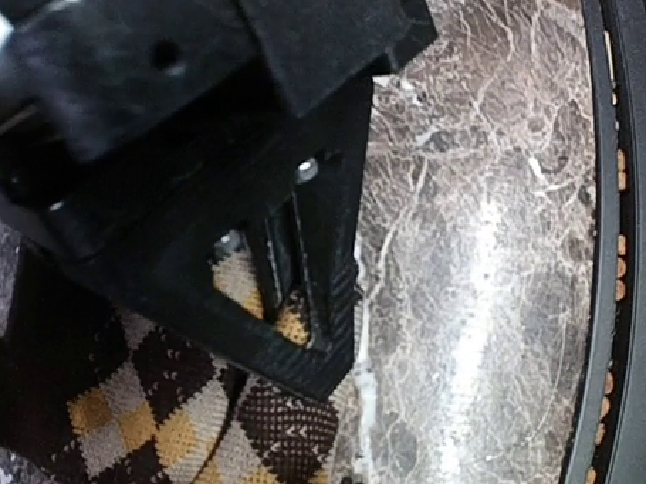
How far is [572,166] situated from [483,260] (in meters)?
0.056

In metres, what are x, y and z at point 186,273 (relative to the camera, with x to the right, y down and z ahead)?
(-0.021, 0.005, 0.072)

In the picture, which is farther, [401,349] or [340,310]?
[401,349]

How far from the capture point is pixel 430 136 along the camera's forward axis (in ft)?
0.555

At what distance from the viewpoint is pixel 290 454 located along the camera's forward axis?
11.7cm

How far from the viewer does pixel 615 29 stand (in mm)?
192

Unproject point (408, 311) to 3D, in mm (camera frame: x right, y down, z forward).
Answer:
(27, 22, 150)

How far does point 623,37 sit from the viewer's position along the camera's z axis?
0.623 ft

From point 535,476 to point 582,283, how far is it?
6.7 cm

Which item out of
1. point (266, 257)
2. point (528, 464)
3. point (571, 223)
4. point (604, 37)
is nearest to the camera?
point (266, 257)

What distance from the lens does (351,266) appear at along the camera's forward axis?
0.113 metres

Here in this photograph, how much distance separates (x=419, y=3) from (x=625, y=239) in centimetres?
14.3

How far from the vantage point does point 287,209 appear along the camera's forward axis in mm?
109

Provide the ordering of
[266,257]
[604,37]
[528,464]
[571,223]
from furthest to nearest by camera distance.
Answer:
1. [604,37]
2. [571,223]
3. [528,464]
4. [266,257]

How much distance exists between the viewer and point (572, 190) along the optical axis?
6.50 inches

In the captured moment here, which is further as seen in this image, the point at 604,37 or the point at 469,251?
the point at 604,37

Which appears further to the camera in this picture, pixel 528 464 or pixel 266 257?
pixel 528 464

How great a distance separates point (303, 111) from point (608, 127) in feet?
0.584

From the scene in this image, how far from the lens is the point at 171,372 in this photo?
132 millimetres

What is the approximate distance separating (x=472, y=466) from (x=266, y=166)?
11.5 cm

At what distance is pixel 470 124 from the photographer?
0.171 meters

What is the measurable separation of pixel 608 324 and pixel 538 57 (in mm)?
110

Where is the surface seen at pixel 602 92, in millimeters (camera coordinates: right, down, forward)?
(121, -63, 179)
